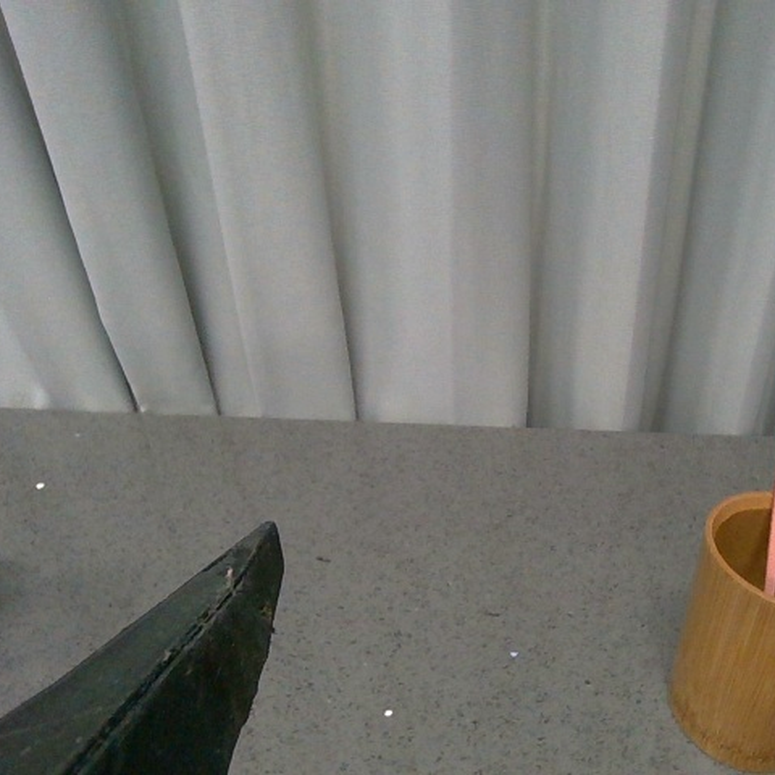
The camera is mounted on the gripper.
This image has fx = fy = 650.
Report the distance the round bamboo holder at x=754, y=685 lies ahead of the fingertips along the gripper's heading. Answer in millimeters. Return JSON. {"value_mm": 124}
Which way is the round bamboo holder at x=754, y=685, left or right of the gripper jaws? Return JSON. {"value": "right"}
